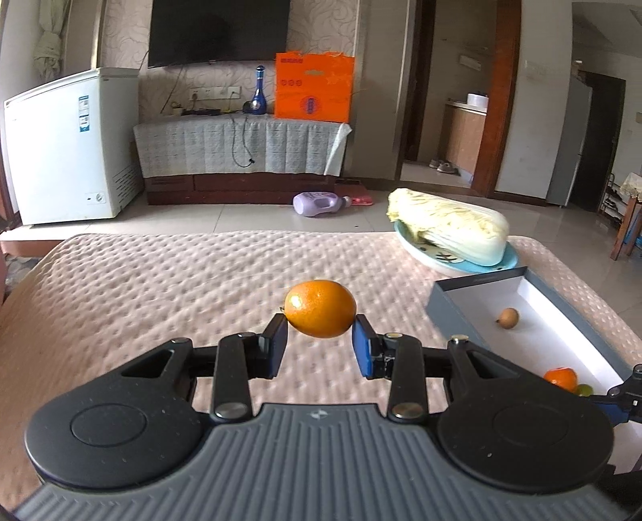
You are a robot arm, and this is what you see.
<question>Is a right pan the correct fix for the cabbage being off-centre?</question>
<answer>yes</answer>
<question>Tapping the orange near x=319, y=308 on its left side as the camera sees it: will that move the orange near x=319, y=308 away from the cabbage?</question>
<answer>no</answer>
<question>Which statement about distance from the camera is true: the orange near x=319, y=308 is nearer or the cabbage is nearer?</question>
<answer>the orange is nearer</answer>
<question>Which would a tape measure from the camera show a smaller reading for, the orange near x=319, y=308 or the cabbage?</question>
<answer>the orange</answer>
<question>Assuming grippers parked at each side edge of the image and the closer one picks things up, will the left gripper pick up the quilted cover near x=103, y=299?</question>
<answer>yes</answer>
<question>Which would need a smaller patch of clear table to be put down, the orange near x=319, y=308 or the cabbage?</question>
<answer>the orange</answer>
